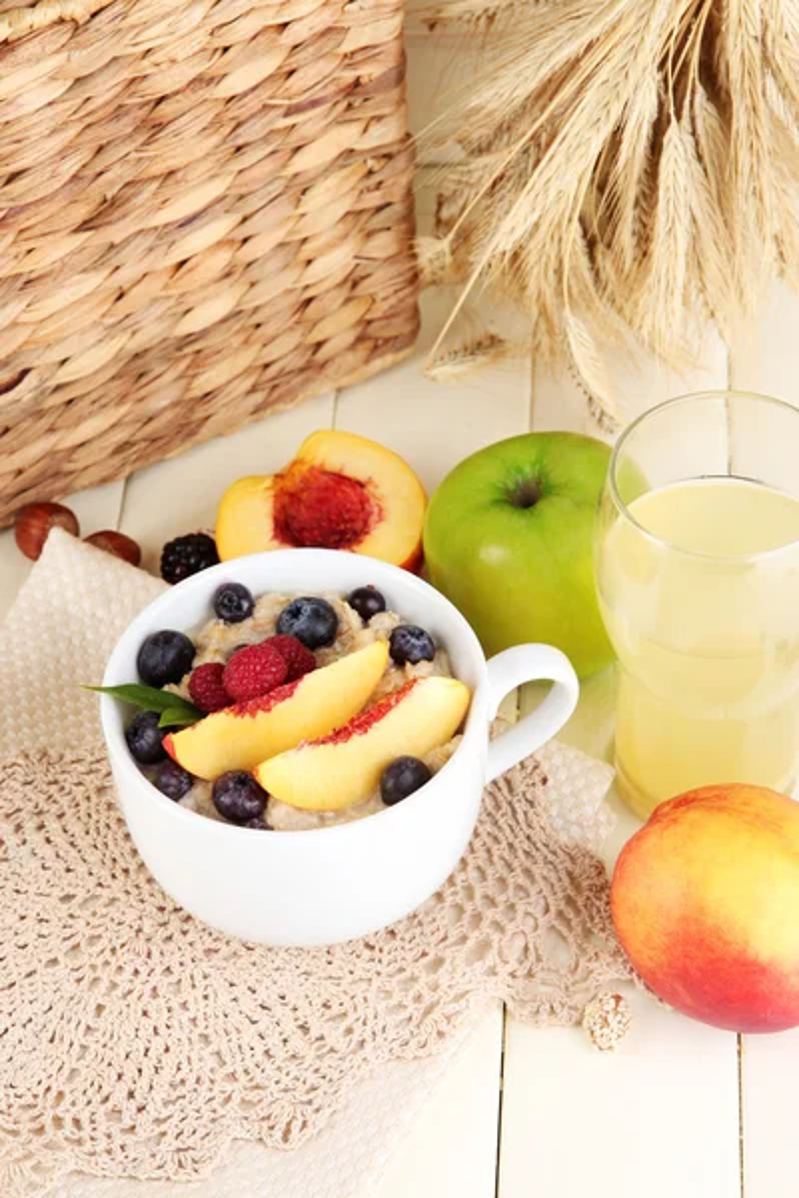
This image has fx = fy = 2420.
Say how far the green apple @ x=524, y=544 is from the oatmeal porridge @ x=298, y=707. Give it in millimeters. Format: JSON
=> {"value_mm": 122}
If you stretched a string from the spot at x=696, y=999 straight to the white ceramic cup @ x=342, y=853, how long would it be? Give it in millimeters. Format: JSON
=> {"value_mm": 111}
Distance, the spot at x=126, y=254 to the cup handle @ x=542, y=715? Give it in millimeters. Format: JSON
=> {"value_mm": 206}
The peach slice @ x=280, y=715 — depth? Give it in millimeters. Format: JSON
=> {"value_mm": 694}
what is distance of the cup handle @ x=542, y=715 to the camera
Give it in millimeters. Format: JSON
=> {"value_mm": 737}
